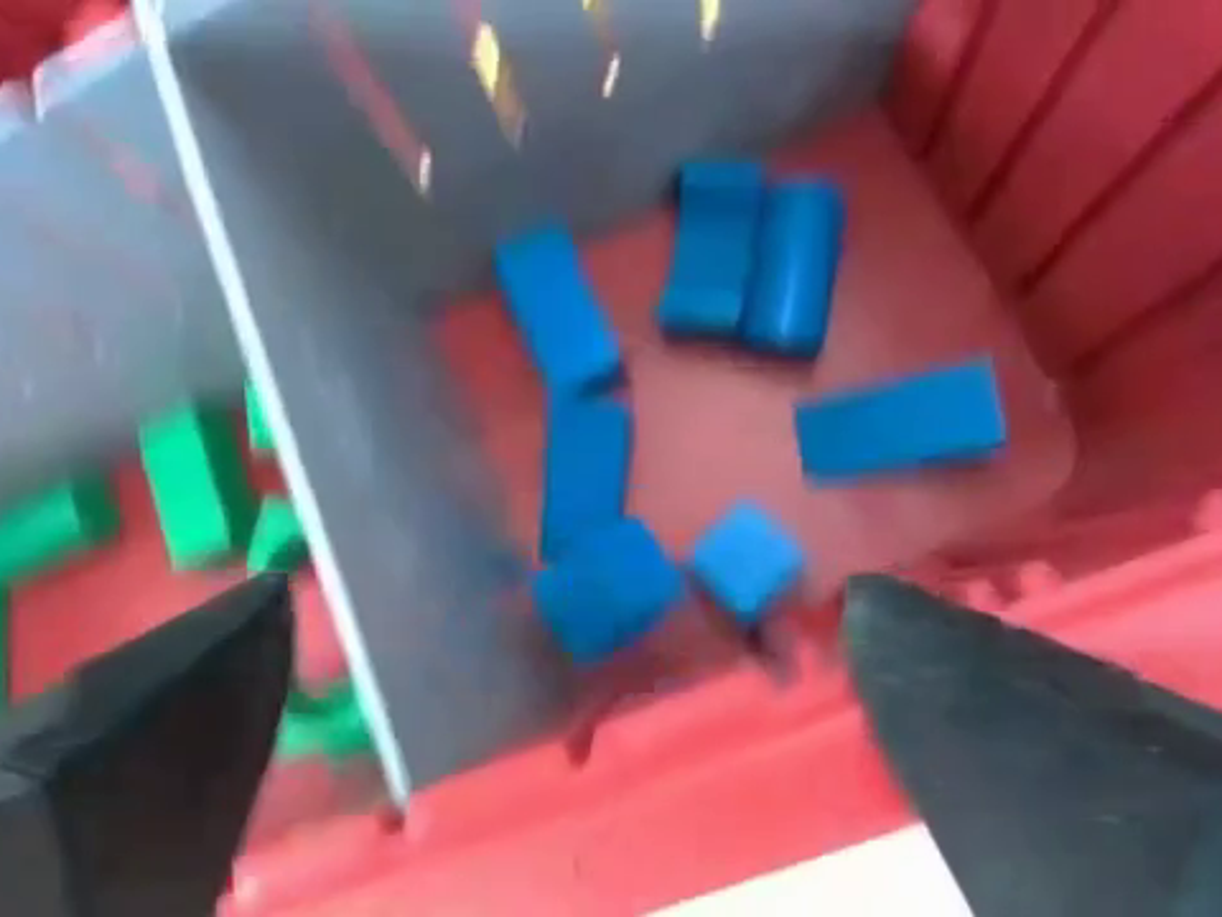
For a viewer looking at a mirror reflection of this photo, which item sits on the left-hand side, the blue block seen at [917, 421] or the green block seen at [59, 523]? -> the blue block
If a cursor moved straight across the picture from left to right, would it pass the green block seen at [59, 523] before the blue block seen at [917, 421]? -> yes
